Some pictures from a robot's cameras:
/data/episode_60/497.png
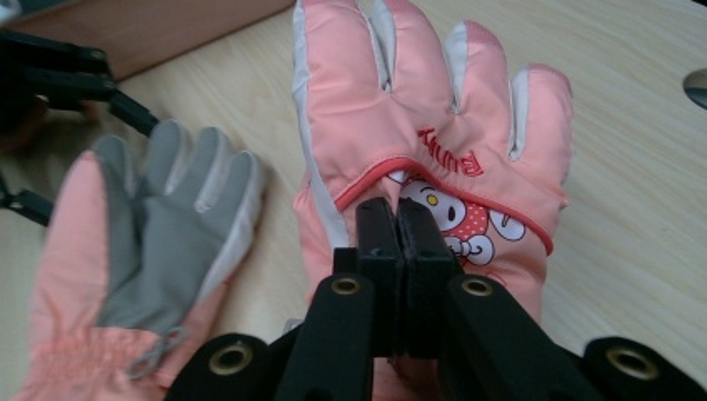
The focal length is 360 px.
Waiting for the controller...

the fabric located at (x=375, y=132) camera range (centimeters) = 11.2
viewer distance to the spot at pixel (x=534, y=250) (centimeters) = 11.3
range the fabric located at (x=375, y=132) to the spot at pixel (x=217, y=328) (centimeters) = 15.8
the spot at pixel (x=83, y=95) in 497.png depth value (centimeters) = 25.2
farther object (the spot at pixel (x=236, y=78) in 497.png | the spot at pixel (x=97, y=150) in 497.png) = spot at pixel (x=236, y=78) in 497.png
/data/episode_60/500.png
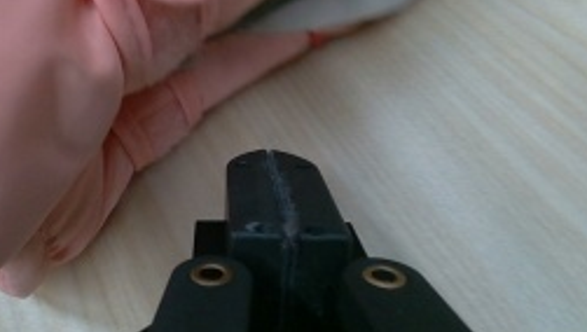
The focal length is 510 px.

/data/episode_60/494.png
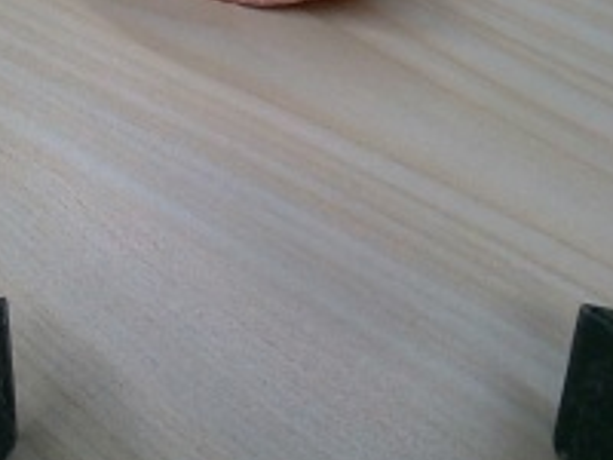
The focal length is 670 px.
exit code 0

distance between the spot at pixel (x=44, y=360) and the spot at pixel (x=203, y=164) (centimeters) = 4.8
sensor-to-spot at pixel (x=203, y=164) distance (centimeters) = 12.8
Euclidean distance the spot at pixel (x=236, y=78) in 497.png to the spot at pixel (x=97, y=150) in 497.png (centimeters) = 12.6
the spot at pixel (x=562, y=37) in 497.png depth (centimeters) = 30.1
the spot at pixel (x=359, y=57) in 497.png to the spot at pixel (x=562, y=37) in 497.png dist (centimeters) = 26.1
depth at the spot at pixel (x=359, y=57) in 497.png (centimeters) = 12.5
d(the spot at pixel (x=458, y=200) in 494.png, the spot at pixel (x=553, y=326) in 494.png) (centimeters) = 2.8
